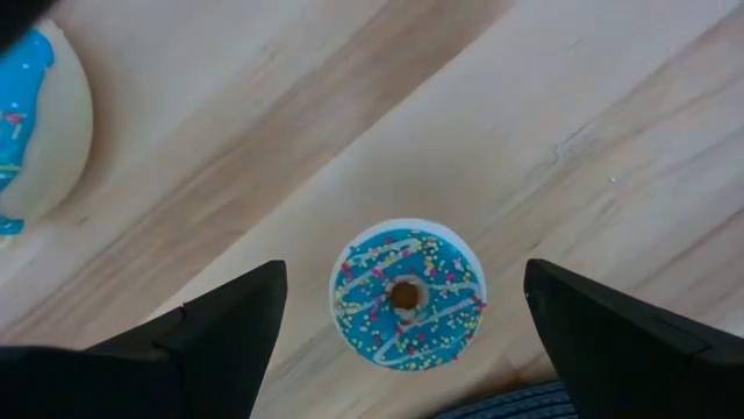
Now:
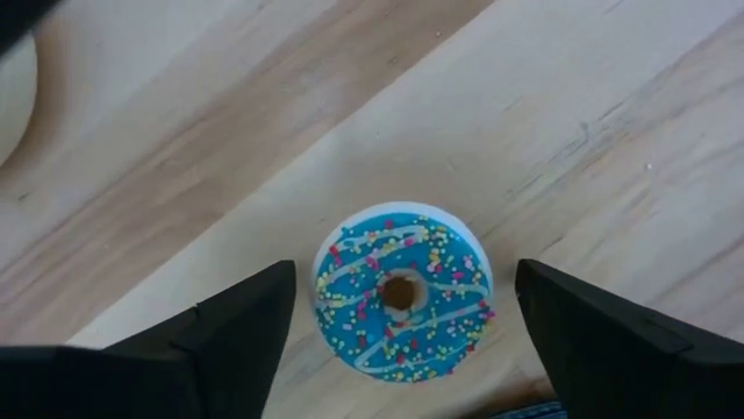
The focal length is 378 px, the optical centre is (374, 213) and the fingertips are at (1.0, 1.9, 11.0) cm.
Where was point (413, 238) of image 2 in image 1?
[409, 249]
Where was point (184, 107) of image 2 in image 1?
[210, 142]
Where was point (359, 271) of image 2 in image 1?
[368, 282]
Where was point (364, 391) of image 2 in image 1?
[374, 381]
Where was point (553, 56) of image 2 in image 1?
[525, 87]
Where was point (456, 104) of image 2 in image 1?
[443, 130]
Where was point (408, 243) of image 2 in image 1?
[406, 254]
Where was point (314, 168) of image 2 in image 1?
[324, 189]
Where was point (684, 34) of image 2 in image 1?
[640, 62]
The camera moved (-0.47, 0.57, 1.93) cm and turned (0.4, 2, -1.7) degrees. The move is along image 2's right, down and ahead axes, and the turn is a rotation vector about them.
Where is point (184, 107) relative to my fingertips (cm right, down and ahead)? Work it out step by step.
Same point in image 1: (210, 142)
Lens distortion: small
Without the rotation = (210, 142) rotated by (-0.4, -2, 1.7) degrees = (196, 139)
Disparity in y = 139 - 107 = 32 px
Pixels from centre = 139 - 213 = -74 px
Depth = (focal length × move down - pixels from centre × move ahead) / disparity = (378 × 0.57 - (-74) × 1.93) / 32 = (215.46 - (-142.82)) / 32 = 358.28 / 32 = 11.2 cm
Right of the camera = (x - centre x) × depth / focal length = (184 - 374) × 11.2 / 378 = -5.6 cm
Down from the camera = (y - centre y) × depth / focal length = (107 - 213) × 11.2 / 378 = -3.1 cm
Offset = (right, down, depth) - fingertips = (-5.6, -3.1, 11.2) - (1.0, 1.9, 11.0) = (-6.6, -5.0, 0.2) cm
If I closed now, would that point be between the fingertips? no
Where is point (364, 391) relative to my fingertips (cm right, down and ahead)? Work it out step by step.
Same point in image 1: (374, 381)
Lens distortion: small
Without the rotation = (374, 381) rotated by (-0.4, -2, 1.7) degrees = (356, 384)
Disparity in x = 356 - 364 = -8 px, too small to triangulate
Estimated depth ≈ 12.5 cm
Right of the camera = (x - centre x) × depth / focal length = (364 - 374) × 12.5 / 378 = -0.3 cm
Down from the camera = (y - centre y) × depth / focal length = (391 - 213) × 12.5 / 378 = 5.9 cm
Offset = (right, down, depth) - fingertips = (-0.3, 5.9, 12.5) - (1.0, 1.9, 11.0) = (-1.3, 4.0, 1.5) cm
If I closed now, would that point be between the fingertips? no
